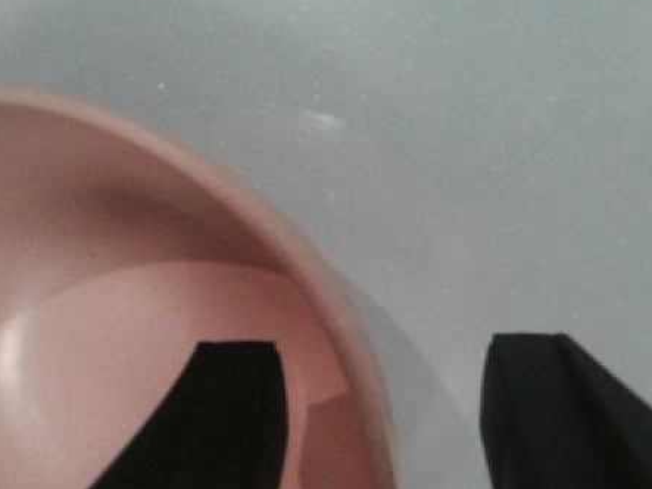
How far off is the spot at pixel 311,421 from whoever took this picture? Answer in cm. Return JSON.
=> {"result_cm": 15.4}
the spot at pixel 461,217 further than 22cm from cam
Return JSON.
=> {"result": false}
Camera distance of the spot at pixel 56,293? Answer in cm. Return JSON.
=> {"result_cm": 16.2}
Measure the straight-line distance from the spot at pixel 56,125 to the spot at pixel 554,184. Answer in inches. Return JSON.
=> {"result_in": 3.8}
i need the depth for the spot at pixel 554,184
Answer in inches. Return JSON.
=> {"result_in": 5.8}
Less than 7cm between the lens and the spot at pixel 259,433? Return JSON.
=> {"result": false}
